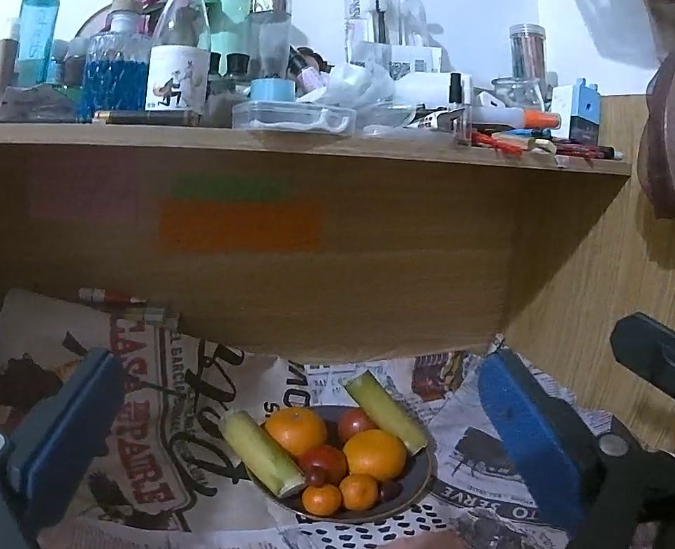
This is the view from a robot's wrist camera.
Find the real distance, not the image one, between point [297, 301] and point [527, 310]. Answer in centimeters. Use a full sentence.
A string stretched from point [297, 301] to point [527, 310] would measure 35.0 cm.
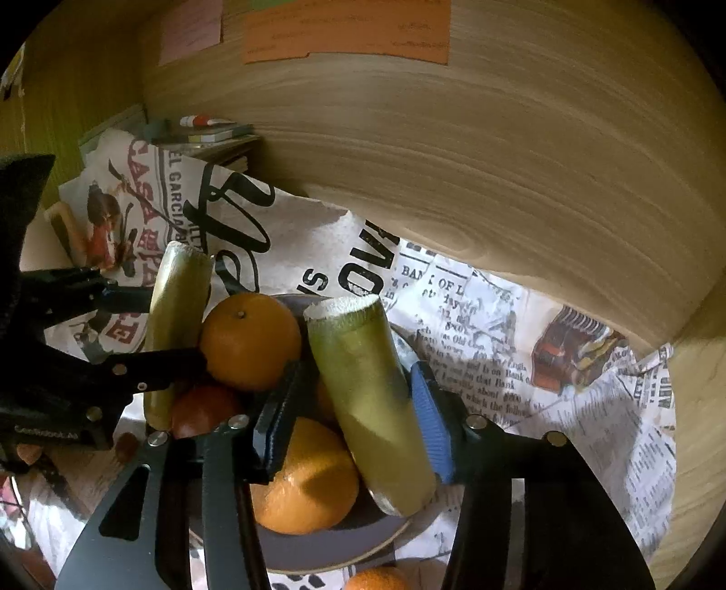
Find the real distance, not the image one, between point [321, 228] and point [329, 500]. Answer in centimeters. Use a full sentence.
A string stretched from point [321, 228] to point [329, 500] would measure 20.9 cm.
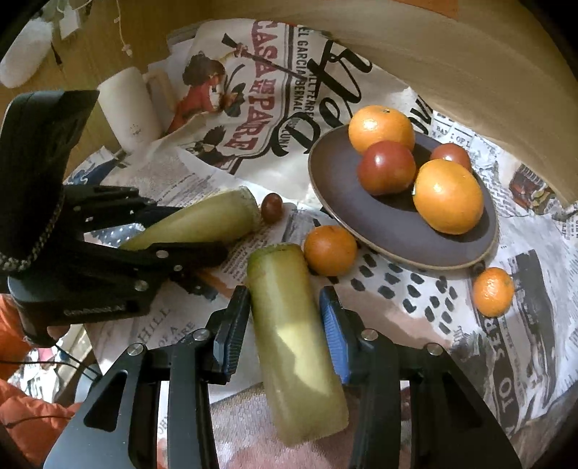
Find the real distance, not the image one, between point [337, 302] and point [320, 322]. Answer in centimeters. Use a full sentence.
A string stretched from point [337, 302] to point [320, 322] would measure 1.3 cm.
